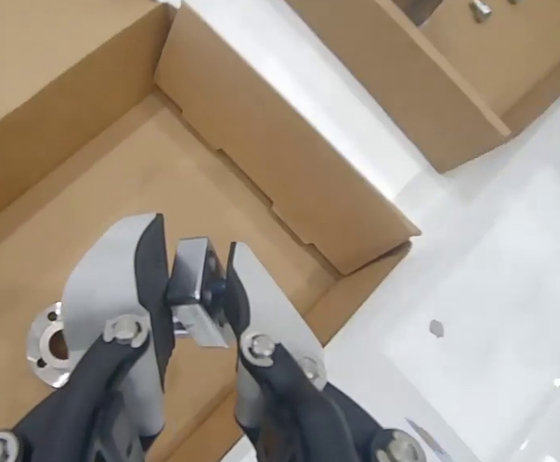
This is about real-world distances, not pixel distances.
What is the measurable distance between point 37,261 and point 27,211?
37mm

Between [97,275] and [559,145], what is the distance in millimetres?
436

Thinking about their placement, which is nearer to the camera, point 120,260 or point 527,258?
point 120,260

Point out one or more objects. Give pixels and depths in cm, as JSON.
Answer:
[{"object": "small dark grey metal block", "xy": [191, 299], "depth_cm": 11.4}, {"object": "silver flanged round bushing", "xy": [47, 351], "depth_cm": 21.8}]

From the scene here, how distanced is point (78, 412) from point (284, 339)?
52 mm

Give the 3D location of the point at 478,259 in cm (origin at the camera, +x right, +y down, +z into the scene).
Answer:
(15.5, 2.4, 34.6)

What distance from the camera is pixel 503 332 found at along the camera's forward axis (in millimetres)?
337

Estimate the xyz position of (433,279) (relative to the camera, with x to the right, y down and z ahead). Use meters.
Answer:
(0.115, 0.038, 0.329)

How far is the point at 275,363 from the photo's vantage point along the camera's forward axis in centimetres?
8.9

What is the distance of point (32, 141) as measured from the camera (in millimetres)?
221

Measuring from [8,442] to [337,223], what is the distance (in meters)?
0.231

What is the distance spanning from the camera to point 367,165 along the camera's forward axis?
0.334 m

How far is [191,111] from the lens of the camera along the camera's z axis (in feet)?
0.935

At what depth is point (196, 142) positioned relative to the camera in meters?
0.294

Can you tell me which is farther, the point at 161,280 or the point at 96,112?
the point at 96,112

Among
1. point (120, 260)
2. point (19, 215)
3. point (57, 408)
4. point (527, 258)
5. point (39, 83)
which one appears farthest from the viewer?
point (527, 258)

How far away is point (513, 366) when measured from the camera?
1.093 feet

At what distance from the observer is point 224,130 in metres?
0.280
